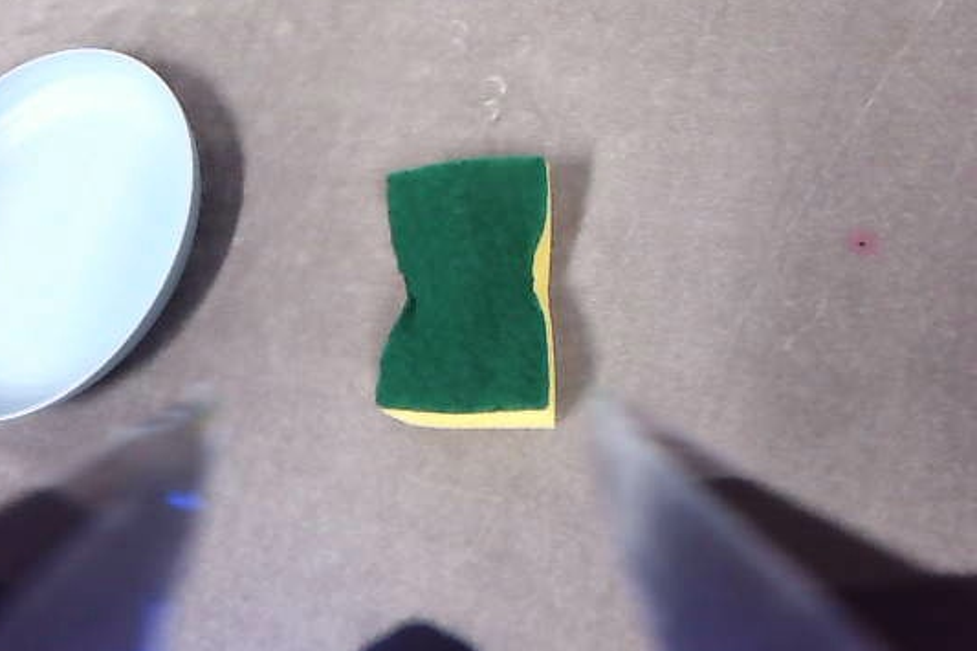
The cloth at <470, 286> width? (Unit: mm) Just the number.
56
I'd like the distance from the camera to the cloth at <470, 286>. (Unit: mm) Just the number.
309
I'm curious how long the cloth at <470, 286> is. (Unit: mm) Just the number.
103
